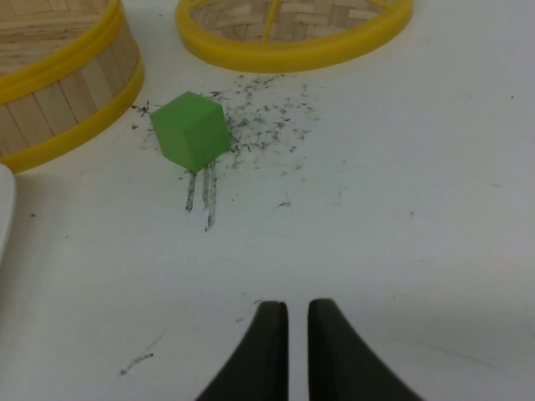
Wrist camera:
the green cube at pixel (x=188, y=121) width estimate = 49 mm
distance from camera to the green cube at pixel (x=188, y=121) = 318 mm
